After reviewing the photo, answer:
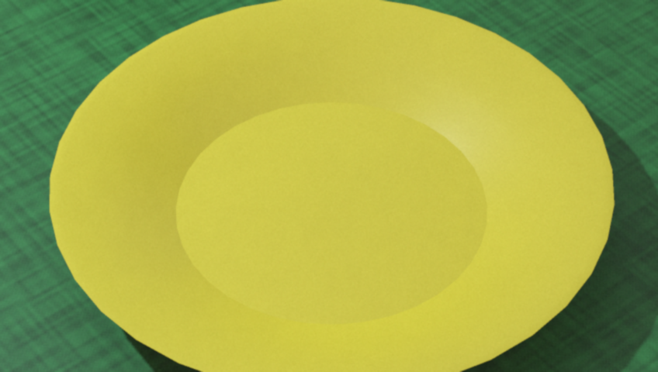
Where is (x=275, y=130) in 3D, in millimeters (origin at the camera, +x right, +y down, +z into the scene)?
(-17, -18, 557)

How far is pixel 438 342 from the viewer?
0.481 m

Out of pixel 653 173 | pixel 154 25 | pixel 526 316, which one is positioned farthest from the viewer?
pixel 154 25

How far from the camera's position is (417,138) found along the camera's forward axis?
1.818 ft

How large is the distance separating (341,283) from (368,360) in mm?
40

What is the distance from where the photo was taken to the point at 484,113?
55.3 cm

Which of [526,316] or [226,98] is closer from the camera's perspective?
[526,316]

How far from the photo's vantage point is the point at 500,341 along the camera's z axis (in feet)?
1.558

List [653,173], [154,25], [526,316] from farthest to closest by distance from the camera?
[154,25] → [653,173] → [526,316]

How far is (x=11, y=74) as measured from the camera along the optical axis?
1.913 ft

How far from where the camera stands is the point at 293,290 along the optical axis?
50.8cm

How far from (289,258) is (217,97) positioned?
72 mm

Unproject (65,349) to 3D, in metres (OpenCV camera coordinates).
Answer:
(-0.076, 0.047, 0.497)

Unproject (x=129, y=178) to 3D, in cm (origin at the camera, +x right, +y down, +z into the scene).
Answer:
(-6.2, -0.2, 53.2)

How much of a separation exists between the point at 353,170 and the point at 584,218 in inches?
3.02

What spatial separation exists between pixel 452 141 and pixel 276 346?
10.7 cm

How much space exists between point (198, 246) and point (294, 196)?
3.6cm

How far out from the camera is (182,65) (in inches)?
22.18

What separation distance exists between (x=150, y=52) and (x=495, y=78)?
11.2cm

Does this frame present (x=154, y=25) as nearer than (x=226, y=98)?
No

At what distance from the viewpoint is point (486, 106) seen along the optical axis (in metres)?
0.555

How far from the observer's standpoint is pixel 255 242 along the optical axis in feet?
1.712
